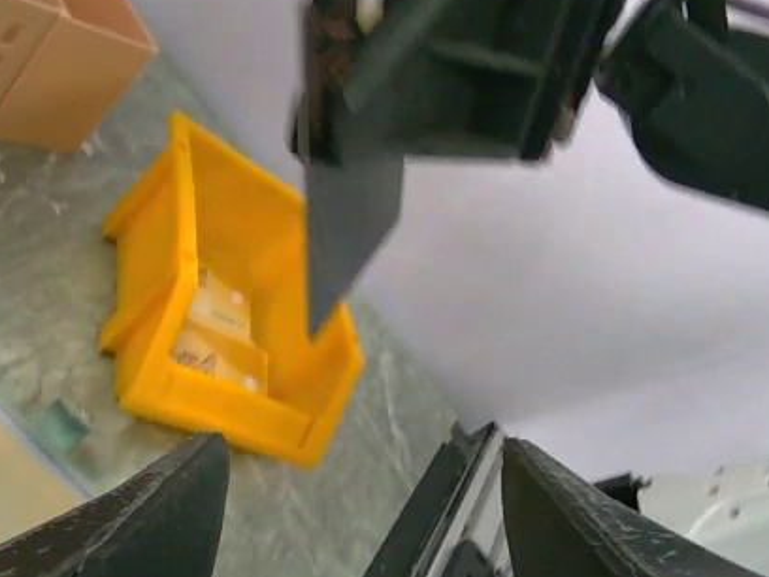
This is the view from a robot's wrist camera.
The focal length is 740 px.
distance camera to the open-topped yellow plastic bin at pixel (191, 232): 36.2 centimeters
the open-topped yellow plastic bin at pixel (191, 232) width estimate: 15.8 centimeters
